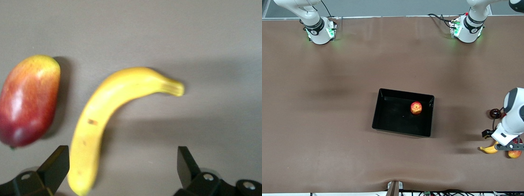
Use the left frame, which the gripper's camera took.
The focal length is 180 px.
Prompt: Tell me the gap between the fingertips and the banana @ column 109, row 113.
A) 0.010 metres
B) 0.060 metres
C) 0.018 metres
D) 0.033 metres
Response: B

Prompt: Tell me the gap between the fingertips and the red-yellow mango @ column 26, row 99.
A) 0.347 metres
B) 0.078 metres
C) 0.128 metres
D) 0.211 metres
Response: C

